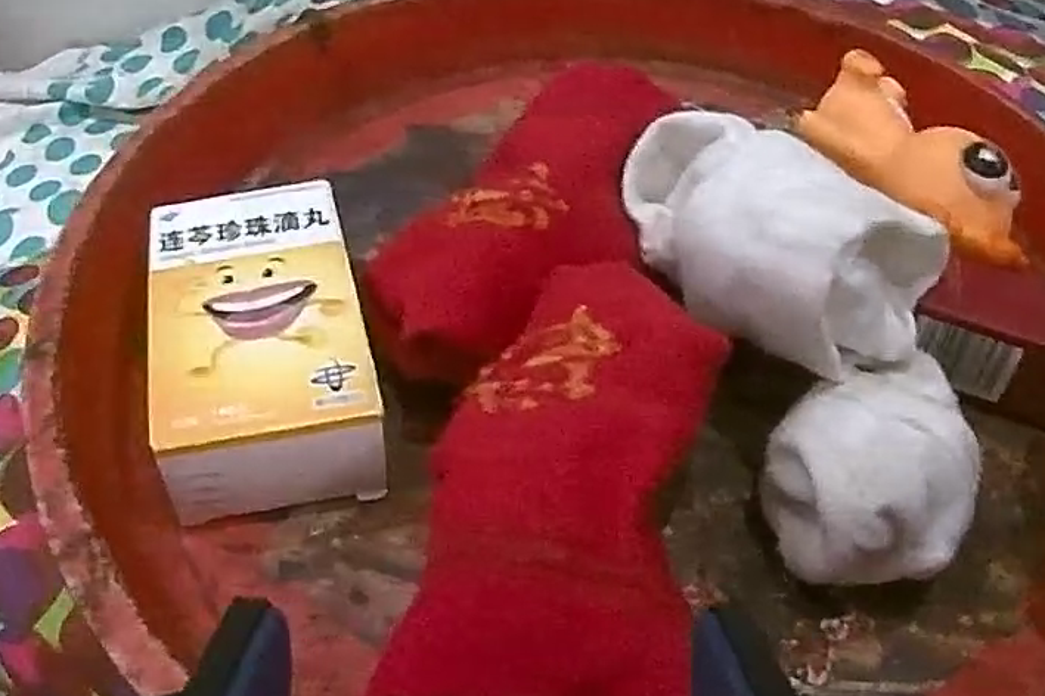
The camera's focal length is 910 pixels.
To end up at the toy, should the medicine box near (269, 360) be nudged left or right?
right

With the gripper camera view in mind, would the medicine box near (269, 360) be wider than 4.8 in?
No.

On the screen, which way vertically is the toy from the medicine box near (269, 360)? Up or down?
up

